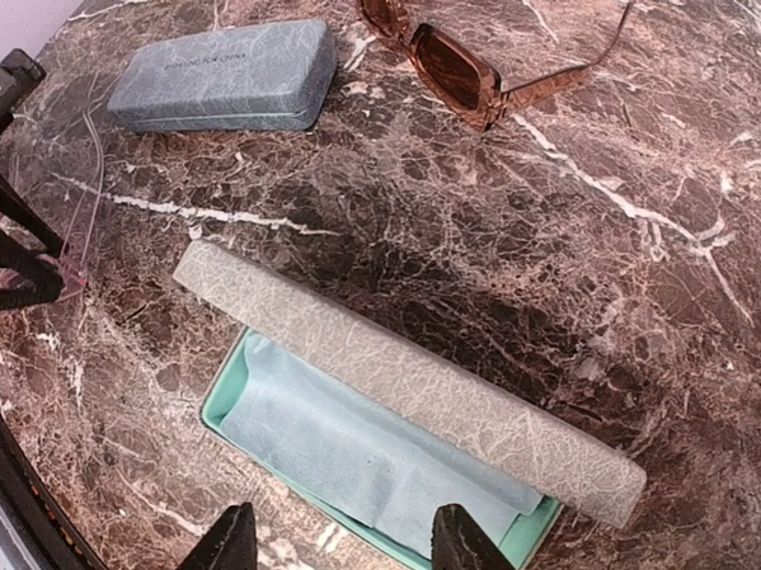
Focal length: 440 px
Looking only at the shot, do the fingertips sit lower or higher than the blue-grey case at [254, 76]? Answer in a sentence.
In the shot, the fingertips appear lower than the blue-grey case at [254, 76].
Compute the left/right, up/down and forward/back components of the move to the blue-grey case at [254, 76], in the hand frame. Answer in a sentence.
5.1 cm left, 10.9 cm up and 19.3 cm forward to get there.
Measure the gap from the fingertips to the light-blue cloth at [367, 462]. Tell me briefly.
About 9.2 cm.
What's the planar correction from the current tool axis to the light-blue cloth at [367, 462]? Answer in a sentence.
In the tool frame, pointing the fingers straight at the light-blue cloth at [367, 462] calls for a shift of 1.0 cm right and 5.4 cm down.
